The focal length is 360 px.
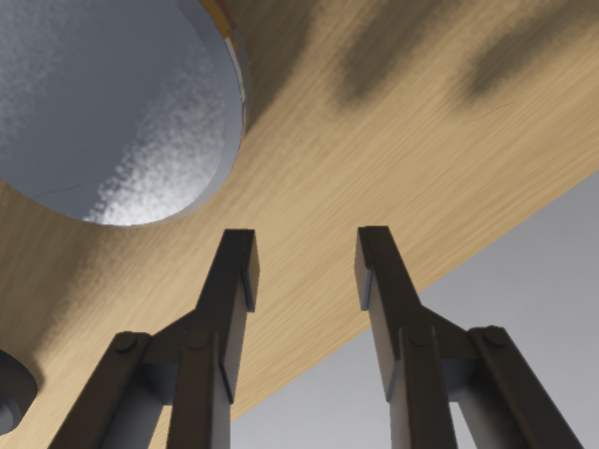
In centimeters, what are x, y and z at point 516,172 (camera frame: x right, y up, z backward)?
(8.8, 2.1, -14.8)

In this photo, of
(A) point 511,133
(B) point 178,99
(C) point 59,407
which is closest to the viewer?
(B) point 178,99

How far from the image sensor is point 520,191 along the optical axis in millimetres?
153

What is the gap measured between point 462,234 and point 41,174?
0.536 feet

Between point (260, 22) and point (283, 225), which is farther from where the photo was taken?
point (283, 225)

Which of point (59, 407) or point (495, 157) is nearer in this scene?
point (495, 157)

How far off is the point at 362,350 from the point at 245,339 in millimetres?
556

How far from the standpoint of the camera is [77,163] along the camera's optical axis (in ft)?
0.353

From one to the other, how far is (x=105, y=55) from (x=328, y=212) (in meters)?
0.098

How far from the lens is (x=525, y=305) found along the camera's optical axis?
50.5cm

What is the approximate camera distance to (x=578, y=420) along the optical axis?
39.1cm

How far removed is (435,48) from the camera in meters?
0.122

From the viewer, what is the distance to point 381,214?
16.0cm

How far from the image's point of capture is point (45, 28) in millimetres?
88

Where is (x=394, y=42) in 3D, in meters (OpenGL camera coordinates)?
(0.032, 0.060, -0.121)

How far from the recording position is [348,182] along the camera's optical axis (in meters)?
0.151

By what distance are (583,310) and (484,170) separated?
0.424m
